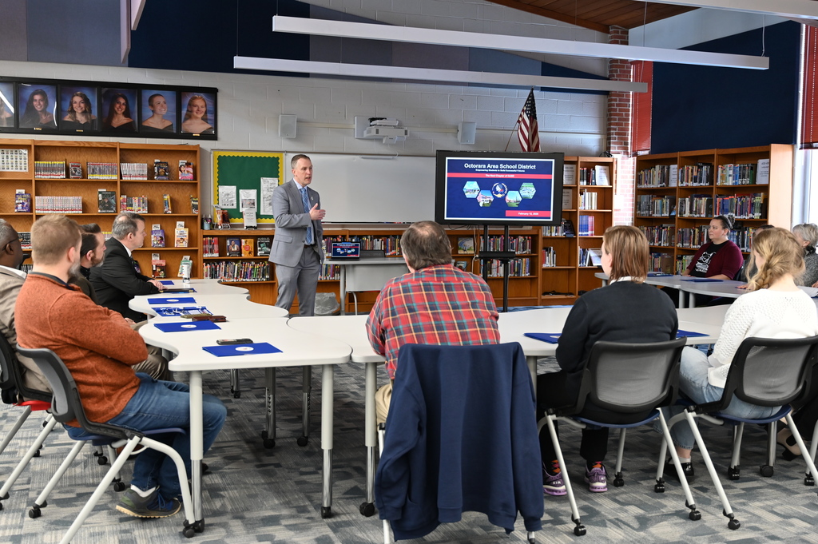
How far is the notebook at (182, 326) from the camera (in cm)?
452.8
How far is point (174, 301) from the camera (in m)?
5.690
